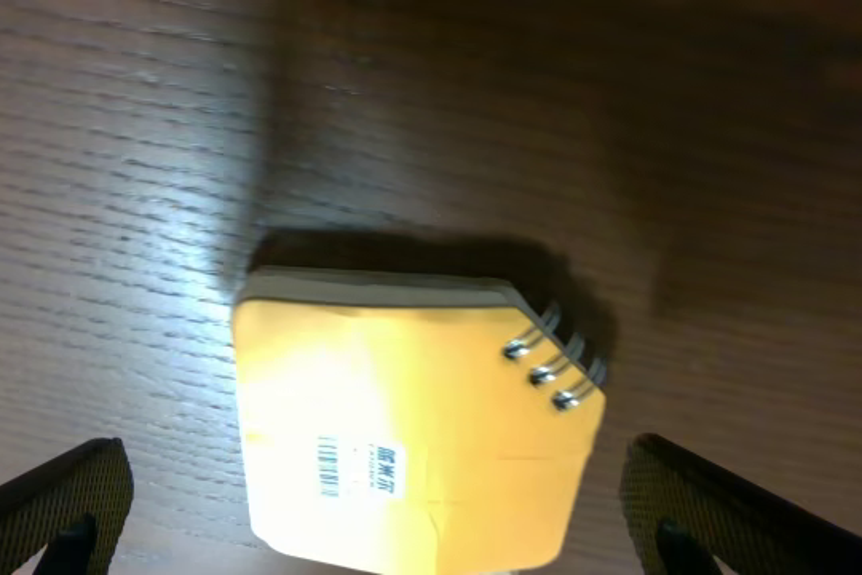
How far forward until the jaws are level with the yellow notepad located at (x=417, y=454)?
0.7 in from the fingertips.
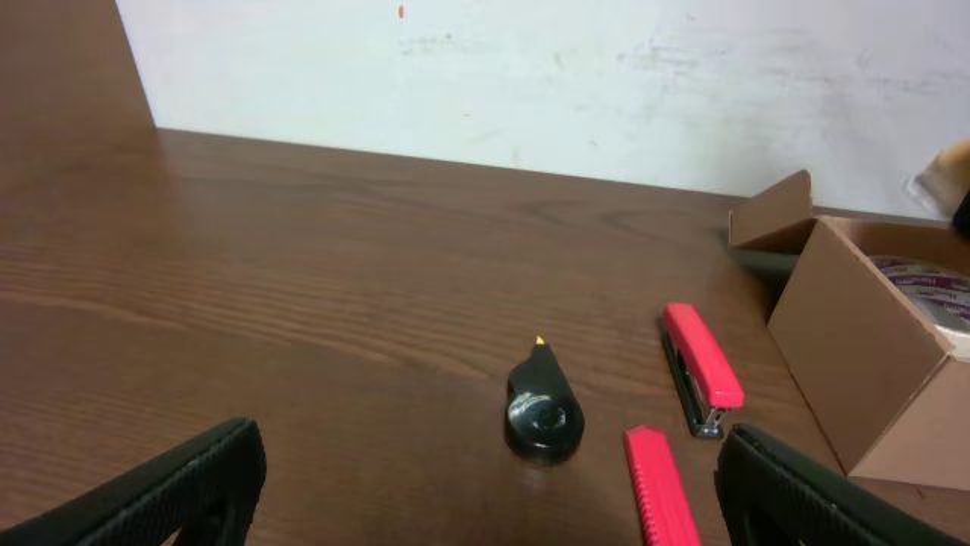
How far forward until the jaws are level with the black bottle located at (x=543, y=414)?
5.7 in from the fingertips.
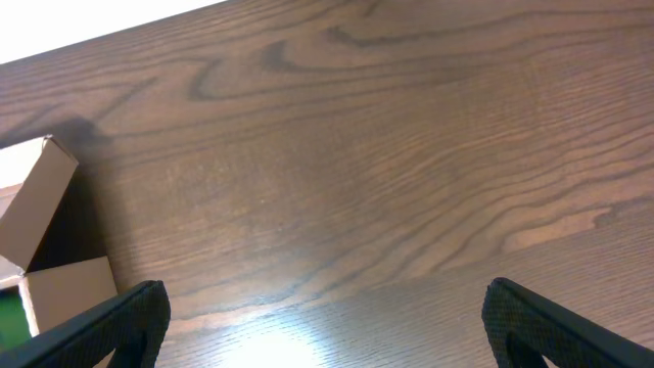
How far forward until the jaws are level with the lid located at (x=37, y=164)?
8.4 in from the fingertips.
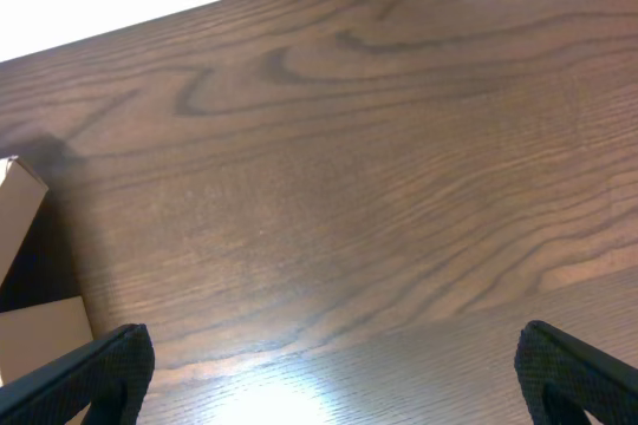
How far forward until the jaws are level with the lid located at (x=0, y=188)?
8.4 in from the fingertips.
